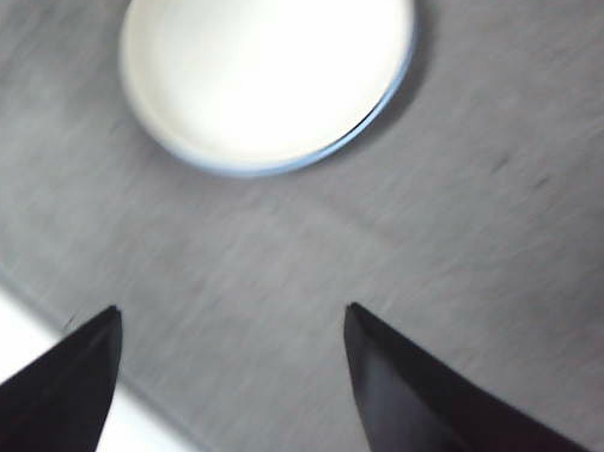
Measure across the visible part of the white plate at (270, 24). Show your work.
True span ≈ 21.8 cm
Edges: (121, 40), (412, 40)
Span in pixels = 412 - 121 = 291 px
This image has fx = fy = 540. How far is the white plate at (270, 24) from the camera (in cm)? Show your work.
Distance from the camera = focal length · true span / span in pixels = 540 · 21.8 / 291 = 40.5 cm
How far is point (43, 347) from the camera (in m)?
0.39
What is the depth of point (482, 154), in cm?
33.3
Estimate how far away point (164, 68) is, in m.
0.42
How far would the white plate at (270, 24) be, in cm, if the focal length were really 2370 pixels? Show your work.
Distance from the camera = focal length · true span / span in pixels = 2370 · 21.8 / 291 = 177.5 cm
